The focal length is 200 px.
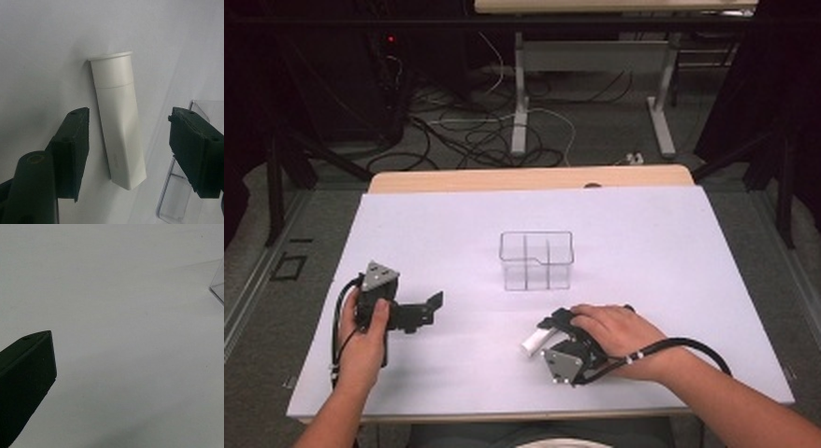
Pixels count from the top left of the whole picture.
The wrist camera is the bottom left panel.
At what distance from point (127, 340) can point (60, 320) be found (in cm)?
6.8

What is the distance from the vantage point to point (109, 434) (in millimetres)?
142

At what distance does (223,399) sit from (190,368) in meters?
0.035

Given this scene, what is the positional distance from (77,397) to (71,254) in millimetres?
191

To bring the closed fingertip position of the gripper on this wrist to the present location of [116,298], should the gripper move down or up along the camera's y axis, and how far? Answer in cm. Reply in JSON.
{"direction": "up", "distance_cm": 4.3}

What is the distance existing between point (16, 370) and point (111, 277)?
0.632 ft

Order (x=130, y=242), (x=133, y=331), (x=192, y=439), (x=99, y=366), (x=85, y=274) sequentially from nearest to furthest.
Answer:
(x=192, y=439), (x=99, y=366), (x=133, y=331), (x=85, y=274), (x=130, y=242)

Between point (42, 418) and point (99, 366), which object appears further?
point (99, 366)

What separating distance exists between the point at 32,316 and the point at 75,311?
41 millimetres

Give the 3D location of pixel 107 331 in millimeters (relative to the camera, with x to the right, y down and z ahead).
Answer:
(-3, -4, 196)

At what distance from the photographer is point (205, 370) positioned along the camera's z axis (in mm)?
169

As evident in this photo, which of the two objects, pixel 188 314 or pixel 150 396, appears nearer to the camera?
pixel 150 396

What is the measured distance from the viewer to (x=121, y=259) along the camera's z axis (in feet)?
0.878

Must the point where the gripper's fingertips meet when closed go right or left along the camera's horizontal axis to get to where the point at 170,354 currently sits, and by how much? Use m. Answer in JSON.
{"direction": "right", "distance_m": 0.028}

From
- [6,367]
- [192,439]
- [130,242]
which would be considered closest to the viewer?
[6,367]

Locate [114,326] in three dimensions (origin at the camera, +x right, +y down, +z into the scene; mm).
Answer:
(3, -10, 200)

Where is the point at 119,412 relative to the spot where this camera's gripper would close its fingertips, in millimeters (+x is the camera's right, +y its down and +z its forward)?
(-20, 54, 42)

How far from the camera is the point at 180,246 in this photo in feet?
0.953

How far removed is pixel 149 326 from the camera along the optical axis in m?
0.199

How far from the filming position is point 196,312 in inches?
8.34

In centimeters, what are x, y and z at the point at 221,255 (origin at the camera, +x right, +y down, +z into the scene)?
(16.2, -12.0, 28.0)

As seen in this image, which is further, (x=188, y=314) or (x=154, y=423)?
(x=188, y=314)

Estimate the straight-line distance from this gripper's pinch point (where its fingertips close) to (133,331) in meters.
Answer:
0.087

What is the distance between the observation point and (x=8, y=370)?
6.9 cm

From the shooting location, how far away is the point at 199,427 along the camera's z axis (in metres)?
0.142

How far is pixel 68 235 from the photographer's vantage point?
0.299m

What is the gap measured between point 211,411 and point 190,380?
0.028m
